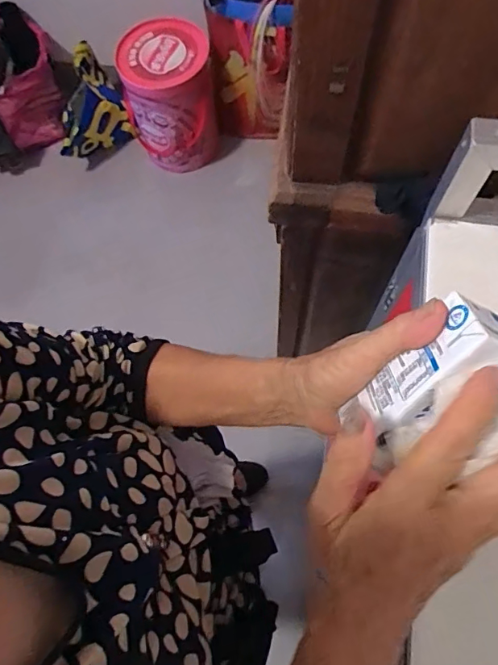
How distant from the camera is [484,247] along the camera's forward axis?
16.46 inches

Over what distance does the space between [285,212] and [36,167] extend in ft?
4.71

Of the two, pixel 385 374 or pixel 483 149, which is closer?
pixel 385 374

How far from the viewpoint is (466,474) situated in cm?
23.3

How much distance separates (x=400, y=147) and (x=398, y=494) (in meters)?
0.34

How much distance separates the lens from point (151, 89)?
134.0cm

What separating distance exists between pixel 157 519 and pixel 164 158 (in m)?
1.44

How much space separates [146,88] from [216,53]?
0.862 feet

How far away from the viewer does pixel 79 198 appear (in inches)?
69.70

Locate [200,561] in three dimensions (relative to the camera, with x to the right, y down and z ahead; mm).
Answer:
(-37, 172, 369)

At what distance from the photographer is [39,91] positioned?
1527mm

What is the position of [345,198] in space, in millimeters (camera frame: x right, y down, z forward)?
(97, -135, 492)

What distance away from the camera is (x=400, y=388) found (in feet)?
0.89

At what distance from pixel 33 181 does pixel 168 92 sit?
66.2 cm

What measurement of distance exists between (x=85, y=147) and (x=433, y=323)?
5.195ft

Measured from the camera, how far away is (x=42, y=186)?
5.638ft

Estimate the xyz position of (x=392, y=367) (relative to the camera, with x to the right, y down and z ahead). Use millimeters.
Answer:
(83, 20, 284)

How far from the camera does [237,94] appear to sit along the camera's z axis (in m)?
1.51

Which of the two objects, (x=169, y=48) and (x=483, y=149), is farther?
(x=169, y=48)

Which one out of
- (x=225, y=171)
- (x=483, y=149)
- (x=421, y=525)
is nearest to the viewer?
(x=421, y=525)

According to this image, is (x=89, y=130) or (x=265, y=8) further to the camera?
(x=89, y=130)

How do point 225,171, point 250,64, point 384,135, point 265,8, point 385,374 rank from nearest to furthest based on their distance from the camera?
1. point 385,374
2. point 384,135
3. point 265,8
4. point 250,64
5. point 225,171

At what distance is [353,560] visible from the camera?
0.23 meters
